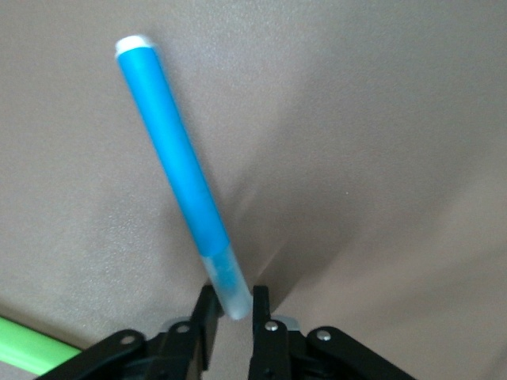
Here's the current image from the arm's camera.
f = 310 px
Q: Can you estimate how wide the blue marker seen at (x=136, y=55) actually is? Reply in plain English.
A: From the image, the width of the blue marker seen at (x=136, y=55) is estimated at 1.4 centimeters.
